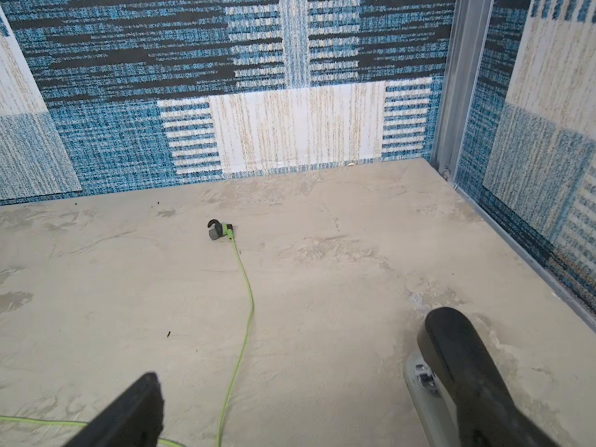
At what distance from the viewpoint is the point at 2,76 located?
40.2 centimetres

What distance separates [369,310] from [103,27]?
0.44 m

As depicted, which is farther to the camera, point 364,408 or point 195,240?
point 195,240

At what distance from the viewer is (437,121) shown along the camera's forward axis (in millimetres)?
472

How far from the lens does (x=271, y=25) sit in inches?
15.93

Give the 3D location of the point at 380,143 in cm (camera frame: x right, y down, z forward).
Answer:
(13.1, -11.8, 49.3)

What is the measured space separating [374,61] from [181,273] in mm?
359

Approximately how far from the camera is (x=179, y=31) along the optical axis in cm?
39.9

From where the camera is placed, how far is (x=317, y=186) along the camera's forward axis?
0.44 m

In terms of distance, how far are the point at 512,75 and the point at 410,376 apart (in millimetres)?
324

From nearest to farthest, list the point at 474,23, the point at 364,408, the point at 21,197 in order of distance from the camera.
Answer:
the point at 364,408 < the point at 474,23 < the point at 21,197

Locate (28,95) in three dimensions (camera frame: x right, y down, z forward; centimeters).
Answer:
(-34.6, -15.4, 41.5)

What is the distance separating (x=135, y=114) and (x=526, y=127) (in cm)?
49.0

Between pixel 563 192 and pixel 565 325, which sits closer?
pixel 565 325

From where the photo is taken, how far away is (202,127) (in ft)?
1.52

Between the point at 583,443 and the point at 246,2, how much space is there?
0.49m

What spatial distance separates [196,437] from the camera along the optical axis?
0.679ft

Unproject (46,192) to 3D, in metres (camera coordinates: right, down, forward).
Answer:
(-0.375, -0.044, 0.484)

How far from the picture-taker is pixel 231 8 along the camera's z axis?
1.284 ft

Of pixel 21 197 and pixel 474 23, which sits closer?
pixel 474 23

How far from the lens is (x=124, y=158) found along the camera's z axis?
470 millimetres

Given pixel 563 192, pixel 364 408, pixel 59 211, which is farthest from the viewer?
pixel 59 211

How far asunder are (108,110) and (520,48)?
0.51m
